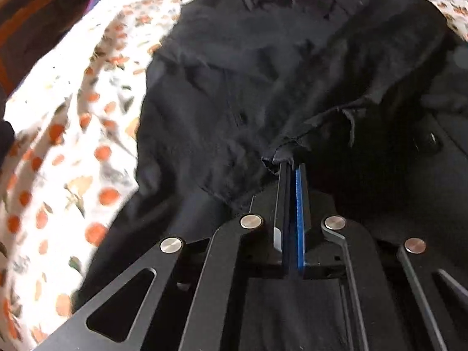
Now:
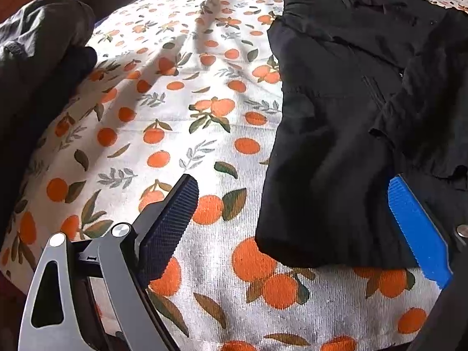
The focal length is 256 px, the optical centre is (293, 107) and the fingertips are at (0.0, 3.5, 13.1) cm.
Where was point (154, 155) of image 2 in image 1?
[42, 242]
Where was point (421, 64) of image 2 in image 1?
[295, 75]
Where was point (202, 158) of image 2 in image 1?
[63, 251]
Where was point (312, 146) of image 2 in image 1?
[140, 237]
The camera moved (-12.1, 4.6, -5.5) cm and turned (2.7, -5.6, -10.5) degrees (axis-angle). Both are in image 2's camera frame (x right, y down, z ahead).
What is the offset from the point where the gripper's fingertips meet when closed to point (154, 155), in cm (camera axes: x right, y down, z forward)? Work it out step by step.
Same point in image 1: (42, 242)
Lens distortion: too large to triangulate
Depth ≈ 19.0 cm
Right of the camera ≈ -11.8 cm
Down from the camera ≈ 4.0 cm
From the fingertips = (right, down, depth) - fingertips = (-11.8, 4.0, 19.0) - (0.0, 3.5, 13.1) = (-11.8, 0.5, 5.9) cm
Would the fingertips close on that exact spot? no
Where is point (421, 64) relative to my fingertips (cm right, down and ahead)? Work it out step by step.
Same point in image 1: (295, 75)
Lens distortion: too large to triangulate
Depth ≈ 26.3 cm
Right of the camera ≈ 14.6 cm
Down from the camera ≈ -4.9 cm
From the fingertips = (right, down, depth) - fingertips = (14.6, -4.9, 26.3) - (0.0, 3.5, 13.1) = (14.6, -8.4, 13.2) cm
Would the fingertips close on that exact spot? no
